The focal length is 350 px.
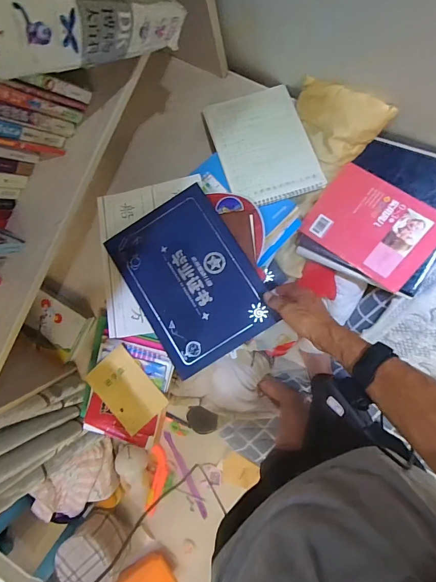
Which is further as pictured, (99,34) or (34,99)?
(34,99)

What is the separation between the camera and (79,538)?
1590 millimetres

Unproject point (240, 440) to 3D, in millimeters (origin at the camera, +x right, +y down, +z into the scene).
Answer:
(76, 541, 1284)

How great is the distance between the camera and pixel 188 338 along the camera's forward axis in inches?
26.63

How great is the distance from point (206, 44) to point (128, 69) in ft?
1.247

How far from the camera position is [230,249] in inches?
26.82

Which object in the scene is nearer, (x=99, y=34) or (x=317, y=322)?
(x=99, y=34)

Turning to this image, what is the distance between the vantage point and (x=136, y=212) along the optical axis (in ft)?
2.358

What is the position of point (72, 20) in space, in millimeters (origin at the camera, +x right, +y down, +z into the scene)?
(-132, -245, 299)

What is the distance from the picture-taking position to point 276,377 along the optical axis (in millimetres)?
1355

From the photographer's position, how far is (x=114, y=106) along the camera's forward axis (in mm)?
493

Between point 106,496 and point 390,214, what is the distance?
178.0cm

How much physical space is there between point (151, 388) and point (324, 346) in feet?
1.517

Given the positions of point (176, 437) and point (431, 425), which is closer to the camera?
point (431, 425)

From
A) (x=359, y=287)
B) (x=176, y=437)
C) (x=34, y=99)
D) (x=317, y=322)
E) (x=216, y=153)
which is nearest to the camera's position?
(x=34, y=99)

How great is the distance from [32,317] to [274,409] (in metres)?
0.868

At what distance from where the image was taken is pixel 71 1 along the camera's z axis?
0.294 metres

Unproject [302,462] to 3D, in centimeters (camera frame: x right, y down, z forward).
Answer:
(15.4, 31.5, 66.2)

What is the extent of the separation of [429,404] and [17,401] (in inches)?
28.10

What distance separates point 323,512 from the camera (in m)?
0.427

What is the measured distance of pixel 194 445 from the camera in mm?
1819

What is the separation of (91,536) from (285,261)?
156.5 cm

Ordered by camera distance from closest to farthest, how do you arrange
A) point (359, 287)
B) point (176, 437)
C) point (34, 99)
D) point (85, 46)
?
point (85, 46)
point (34, 99)
point (359, 287)
point (176, 437)
